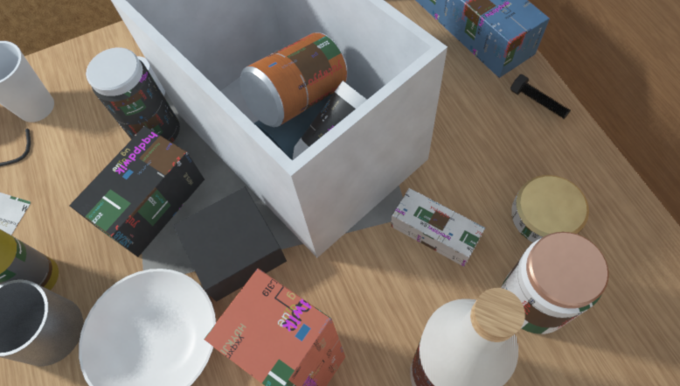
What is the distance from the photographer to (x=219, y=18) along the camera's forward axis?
0.685 meters

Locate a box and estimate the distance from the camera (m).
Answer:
(279, 340), 0.422 m

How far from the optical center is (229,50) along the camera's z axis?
73.6 centimetres

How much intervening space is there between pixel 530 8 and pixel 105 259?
65.2 cm

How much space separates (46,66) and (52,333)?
0.445 metres

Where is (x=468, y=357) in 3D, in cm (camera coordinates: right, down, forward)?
(9.2, 11.8, 37.8)

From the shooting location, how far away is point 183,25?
0.651m

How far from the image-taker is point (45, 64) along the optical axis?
82.8 cm

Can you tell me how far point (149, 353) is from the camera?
2.032ft

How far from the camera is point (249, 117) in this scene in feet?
2.479

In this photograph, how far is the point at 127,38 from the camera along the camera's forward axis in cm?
84.0

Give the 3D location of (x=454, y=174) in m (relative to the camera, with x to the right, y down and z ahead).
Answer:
(0.152, -0.024, 0.699)

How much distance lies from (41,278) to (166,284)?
0.496 feet

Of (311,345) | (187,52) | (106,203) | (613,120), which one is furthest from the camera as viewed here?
(613,120)

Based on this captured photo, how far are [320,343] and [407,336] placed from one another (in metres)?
0.201

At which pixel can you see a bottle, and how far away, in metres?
[468, 349], 0.373 metres

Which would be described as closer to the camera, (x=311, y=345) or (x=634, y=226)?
(x=311, y=345)

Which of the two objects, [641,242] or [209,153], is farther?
[209,153]

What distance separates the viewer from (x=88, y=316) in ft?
2.009
